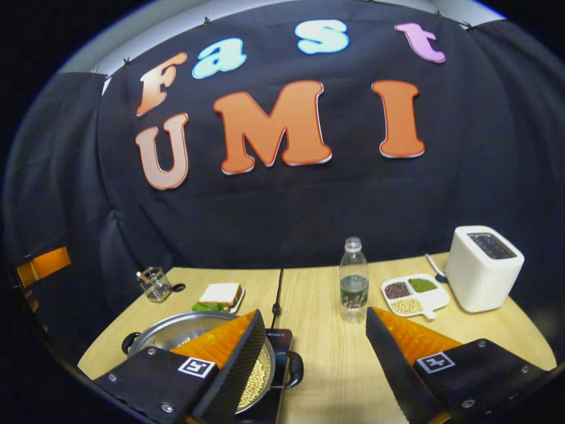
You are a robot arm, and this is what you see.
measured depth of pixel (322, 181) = 25.1 inches
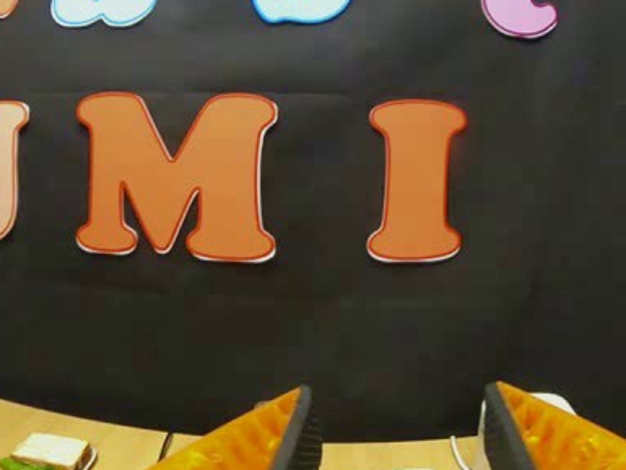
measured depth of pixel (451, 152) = 33.4 inches
